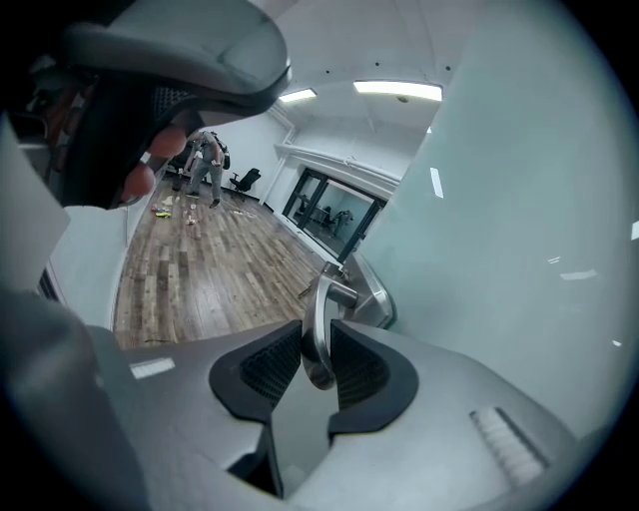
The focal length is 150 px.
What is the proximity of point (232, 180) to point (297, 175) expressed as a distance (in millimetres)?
1766

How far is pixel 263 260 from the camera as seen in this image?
194.6 cm

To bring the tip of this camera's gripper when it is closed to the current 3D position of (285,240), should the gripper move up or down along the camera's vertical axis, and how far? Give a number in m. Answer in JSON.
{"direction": "up", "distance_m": 0.243}

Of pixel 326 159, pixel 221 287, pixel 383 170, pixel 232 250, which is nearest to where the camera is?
pixel 221 287

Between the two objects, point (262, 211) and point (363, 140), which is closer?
point (363, 140)

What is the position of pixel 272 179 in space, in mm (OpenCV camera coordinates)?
(-1484, -2134, 4195)

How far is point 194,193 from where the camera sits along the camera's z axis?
2351 mm

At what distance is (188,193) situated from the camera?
2218mm

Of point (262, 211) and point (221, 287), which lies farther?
point (262, 211)

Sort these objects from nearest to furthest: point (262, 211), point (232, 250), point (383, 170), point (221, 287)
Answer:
point (221, 287) → point (232, 250) → point (383, 170) → point (262, 211)

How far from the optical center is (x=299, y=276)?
6.932ft

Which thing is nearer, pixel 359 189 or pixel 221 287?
pixel 221 287

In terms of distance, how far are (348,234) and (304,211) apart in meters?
1.58

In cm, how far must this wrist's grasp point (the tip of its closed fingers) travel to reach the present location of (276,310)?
141.6

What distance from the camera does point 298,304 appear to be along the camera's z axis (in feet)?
5.23

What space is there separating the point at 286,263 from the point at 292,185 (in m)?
2.83

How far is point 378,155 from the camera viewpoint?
252.9cm

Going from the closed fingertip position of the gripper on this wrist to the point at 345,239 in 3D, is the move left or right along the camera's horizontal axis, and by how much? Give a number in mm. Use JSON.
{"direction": "right", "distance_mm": 572}

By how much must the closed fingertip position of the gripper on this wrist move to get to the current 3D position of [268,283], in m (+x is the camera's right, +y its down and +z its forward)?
(-0.593, 0.341, 1.518)

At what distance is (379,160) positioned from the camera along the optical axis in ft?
8.26

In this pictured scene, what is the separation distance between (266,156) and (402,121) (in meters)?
3.49

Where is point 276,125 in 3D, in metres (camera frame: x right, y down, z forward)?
(-1.255, -3.474, 3.396)

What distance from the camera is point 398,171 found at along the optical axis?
2.32m

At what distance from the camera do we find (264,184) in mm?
4097

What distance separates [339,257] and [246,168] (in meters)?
3.40

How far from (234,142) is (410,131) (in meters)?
3.95

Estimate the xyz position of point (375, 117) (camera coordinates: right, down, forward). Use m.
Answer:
(1.131, -2.722, 2.391)
